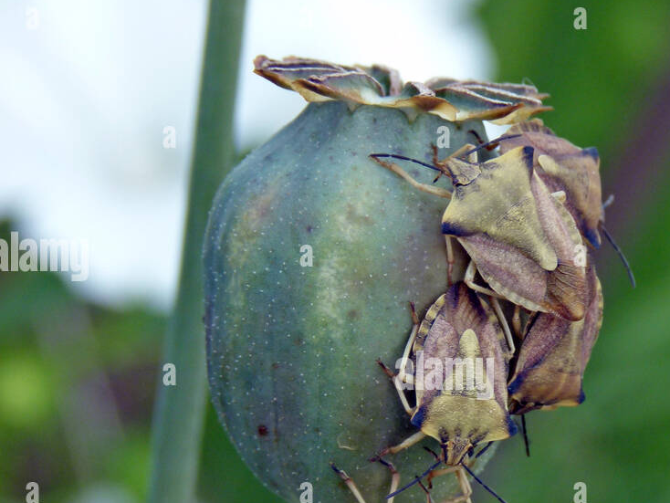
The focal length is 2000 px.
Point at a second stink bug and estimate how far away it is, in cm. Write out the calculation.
Position in the image: (456, 376)
Endpoints: (454, 466), (460, 282)
Apparent size = √((460 - 454)² + (466 - 282)²) = 184 px
Real size ≈ 1.2 cm
Depth = focal length × real size / apparent size = 2000 × 1.2 / 184 = 13.0 cm
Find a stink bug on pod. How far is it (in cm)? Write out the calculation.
Position in the image: (512, 229)
Endpoints: (400, 155), (583, 316)
Apparent size = √((583 - 400)² + (316 - 155)²) = 244 px
Real size ≈ 1.6 cm
Depth = focal length × real size / apparent size = 2000 × 1.6 / 244 = 13.1 cm
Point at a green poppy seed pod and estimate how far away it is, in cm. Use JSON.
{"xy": [331, 281], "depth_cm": 13.0}
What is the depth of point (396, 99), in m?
0.134
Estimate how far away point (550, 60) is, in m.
0.432
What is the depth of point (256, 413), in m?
0.137
